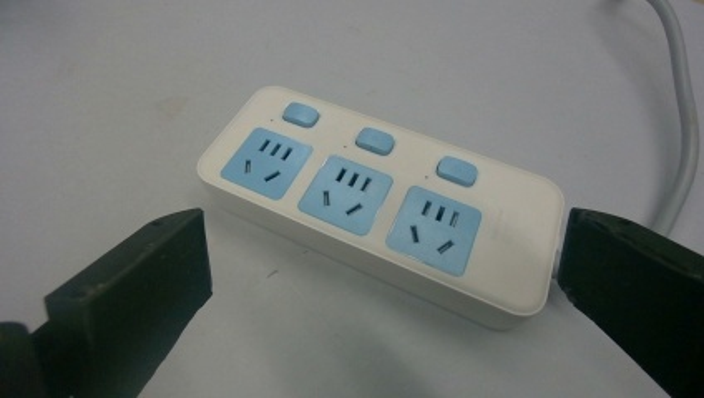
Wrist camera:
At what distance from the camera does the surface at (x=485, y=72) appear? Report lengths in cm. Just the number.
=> 24.6
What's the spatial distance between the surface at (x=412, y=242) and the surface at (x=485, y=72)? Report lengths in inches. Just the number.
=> 6.2
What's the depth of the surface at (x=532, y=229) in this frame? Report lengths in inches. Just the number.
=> 6.1
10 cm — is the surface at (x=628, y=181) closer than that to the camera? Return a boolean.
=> false
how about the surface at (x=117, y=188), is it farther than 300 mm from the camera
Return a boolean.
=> false
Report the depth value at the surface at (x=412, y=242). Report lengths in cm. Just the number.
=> 15.1
